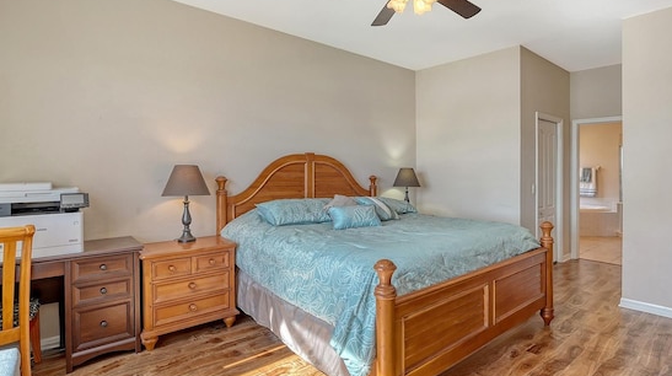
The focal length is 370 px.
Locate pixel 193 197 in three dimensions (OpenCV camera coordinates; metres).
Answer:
(-1.29, 0.08, 3.43)

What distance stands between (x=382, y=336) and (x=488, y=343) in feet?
3.98

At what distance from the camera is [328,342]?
2.18 metres

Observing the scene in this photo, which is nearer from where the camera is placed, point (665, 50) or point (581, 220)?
point (665, 50)

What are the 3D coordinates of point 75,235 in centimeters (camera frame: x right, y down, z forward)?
(-167, 30, 248)

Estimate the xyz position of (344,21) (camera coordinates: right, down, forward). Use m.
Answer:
(0.09, -1.62, 3.56)

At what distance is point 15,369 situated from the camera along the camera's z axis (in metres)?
1.58

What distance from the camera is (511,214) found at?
428cm

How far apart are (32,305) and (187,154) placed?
151cm

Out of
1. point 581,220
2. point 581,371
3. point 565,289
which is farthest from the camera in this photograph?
point 581,220

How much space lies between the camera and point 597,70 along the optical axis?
4971 millimetres

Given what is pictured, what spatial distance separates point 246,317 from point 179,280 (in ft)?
2.60

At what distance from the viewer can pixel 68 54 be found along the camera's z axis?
2.82m

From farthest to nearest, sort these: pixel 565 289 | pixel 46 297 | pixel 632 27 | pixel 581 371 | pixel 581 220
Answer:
1. pixel 581 220
2. pixel 565 289
3. pixel 632 27
4. pixel 46 297
5. pixel 581 371

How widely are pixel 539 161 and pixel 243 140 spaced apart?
3680 millimetres

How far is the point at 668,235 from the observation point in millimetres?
3221

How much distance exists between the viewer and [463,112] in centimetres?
470

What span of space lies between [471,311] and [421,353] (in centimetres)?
51

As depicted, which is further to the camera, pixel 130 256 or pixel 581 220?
pixel 581 220

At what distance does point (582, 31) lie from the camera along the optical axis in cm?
368

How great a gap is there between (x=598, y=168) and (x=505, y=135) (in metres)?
5.44

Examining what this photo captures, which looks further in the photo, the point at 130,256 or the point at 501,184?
the point at 501,184

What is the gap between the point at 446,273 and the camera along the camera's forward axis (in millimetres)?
2211
